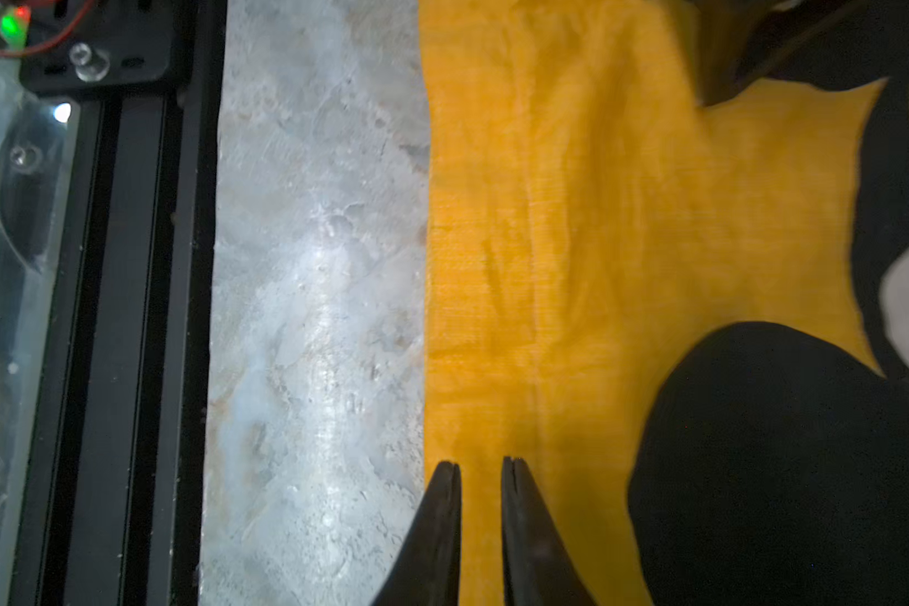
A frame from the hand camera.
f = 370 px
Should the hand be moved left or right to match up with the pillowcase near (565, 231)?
right
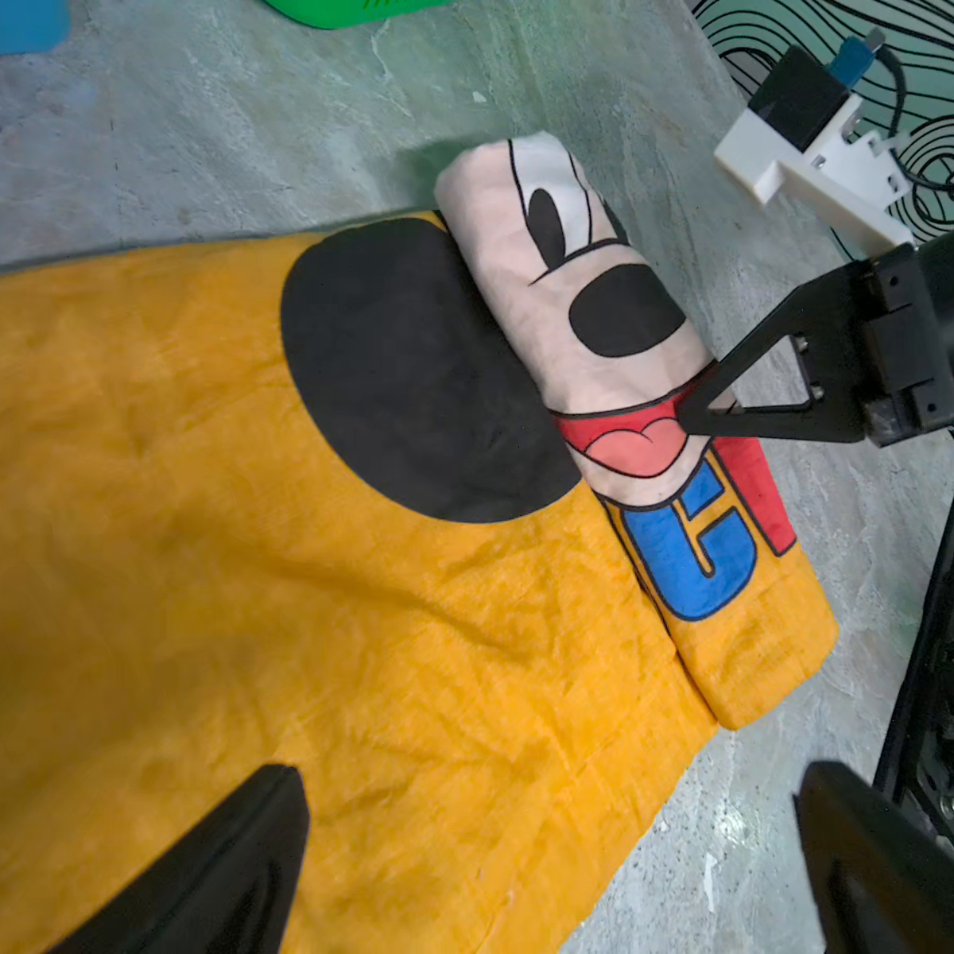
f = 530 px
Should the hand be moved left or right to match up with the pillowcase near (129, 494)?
left
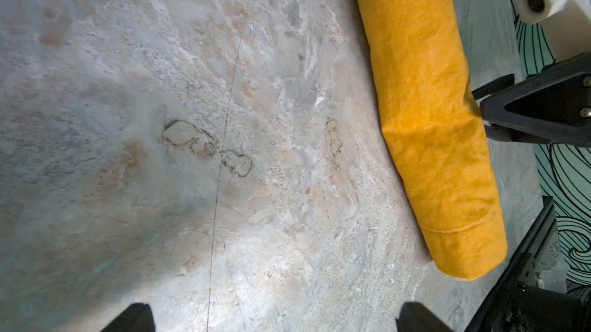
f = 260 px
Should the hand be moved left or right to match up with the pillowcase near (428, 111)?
right
